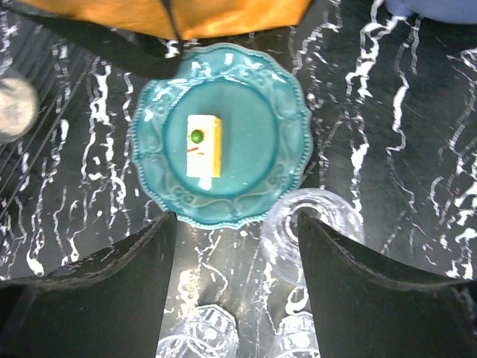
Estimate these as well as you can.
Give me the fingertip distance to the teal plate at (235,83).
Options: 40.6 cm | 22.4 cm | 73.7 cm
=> 22.4 cm
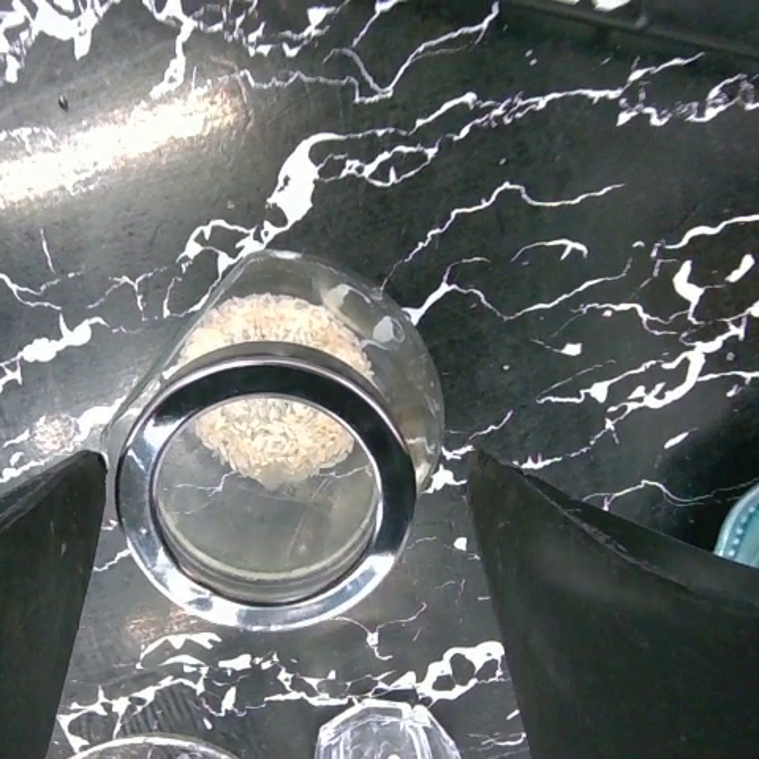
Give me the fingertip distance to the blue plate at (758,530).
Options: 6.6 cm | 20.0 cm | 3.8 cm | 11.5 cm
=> 20.0 cm
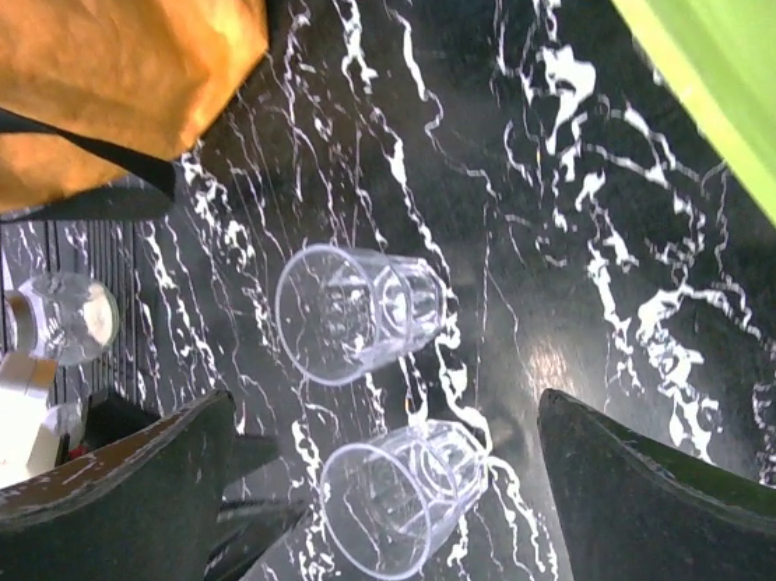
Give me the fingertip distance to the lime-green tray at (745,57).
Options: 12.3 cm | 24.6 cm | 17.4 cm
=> 24.6 cm
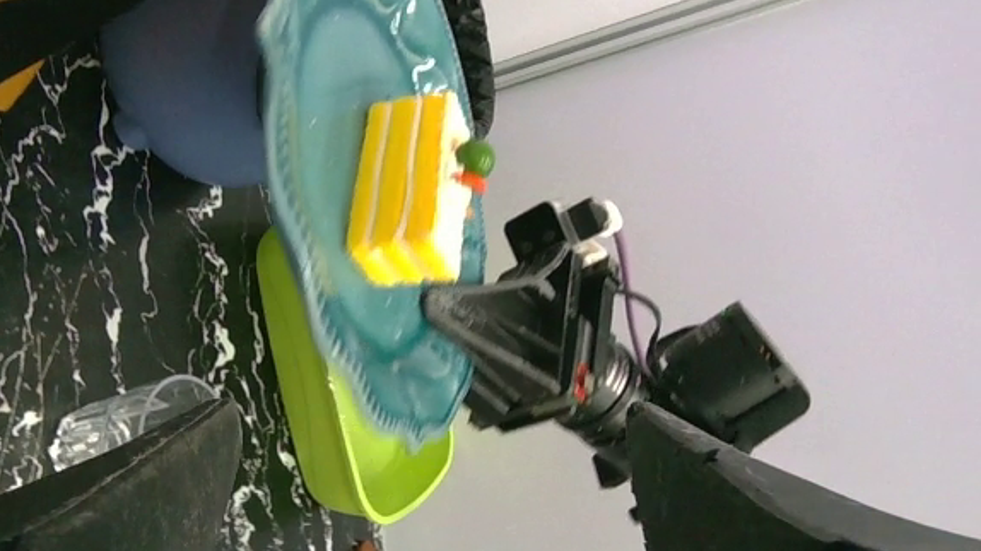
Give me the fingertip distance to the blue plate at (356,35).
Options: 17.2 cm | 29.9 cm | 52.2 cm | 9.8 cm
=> 17.2 cm
